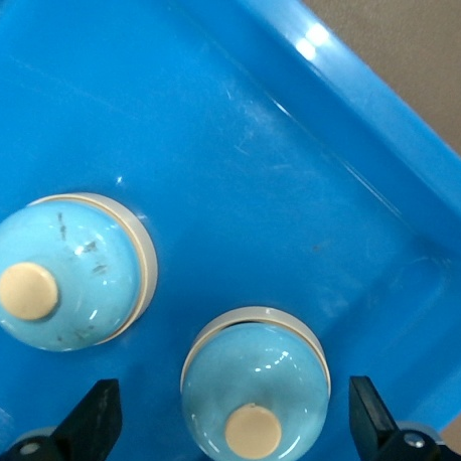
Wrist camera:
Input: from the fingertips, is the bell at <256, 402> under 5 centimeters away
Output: Yes.
